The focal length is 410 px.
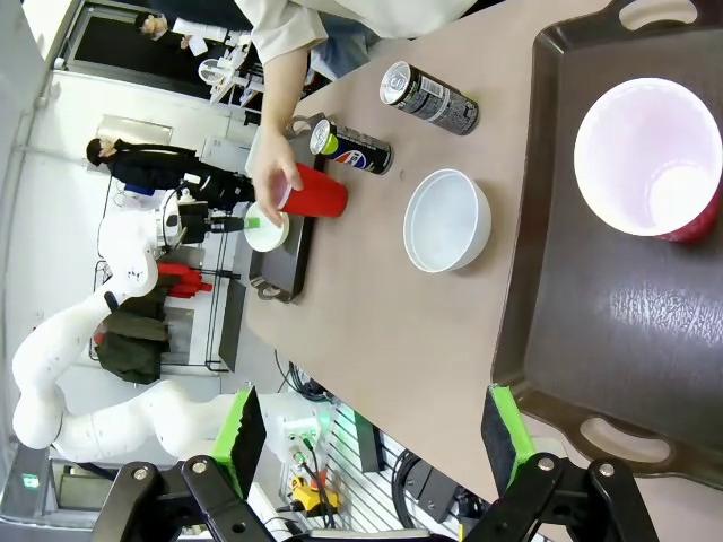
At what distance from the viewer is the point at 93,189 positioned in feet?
10.018

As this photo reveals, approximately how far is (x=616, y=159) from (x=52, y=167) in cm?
408.2

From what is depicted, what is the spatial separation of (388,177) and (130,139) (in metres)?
3.545

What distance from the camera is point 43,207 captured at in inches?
111.82

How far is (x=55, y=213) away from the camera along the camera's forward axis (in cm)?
291.3

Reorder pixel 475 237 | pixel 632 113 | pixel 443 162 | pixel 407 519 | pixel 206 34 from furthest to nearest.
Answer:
pixel 206 34 > pixel 407 519 > pixel 443 162 > pixel 475 237 > pixel 632 113

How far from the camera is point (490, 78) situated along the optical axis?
43.8 centimetres

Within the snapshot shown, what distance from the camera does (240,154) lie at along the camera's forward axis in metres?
3.564

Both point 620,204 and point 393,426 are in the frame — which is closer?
point 620,204

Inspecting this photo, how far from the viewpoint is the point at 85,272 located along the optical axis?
3114 mm

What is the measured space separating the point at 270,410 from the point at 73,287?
129.05 inches

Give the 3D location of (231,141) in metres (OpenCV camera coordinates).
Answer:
(-1.271, -1.292, 3.544)

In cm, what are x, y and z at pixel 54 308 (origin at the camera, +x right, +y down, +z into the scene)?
(-286.9, 26.5, 299.7)

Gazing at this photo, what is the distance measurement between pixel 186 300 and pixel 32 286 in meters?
1.560

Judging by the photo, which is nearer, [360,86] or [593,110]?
[593,110]

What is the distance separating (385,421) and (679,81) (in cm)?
51.9

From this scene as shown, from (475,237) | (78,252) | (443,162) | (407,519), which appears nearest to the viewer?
(475,237)

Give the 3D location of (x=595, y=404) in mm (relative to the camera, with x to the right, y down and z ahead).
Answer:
(193, 105, 299)

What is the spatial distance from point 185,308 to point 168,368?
599 millimetres

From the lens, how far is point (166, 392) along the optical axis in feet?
2.434

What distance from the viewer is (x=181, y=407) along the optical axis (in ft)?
2.356

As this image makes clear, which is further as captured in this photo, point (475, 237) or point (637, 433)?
point (475, 237)

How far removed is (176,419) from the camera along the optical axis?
2.291ft
